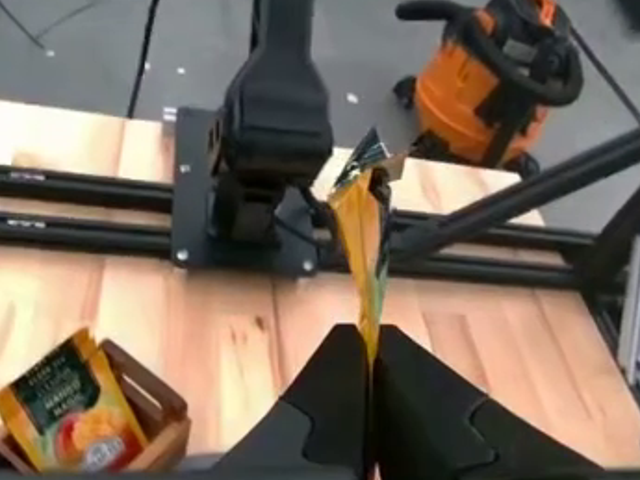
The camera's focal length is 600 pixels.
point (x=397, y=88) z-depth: 2.49 m
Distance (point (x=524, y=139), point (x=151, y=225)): 1.90 m
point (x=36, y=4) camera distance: 2.21 m
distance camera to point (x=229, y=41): 2.42 m
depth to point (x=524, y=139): 2.16 m
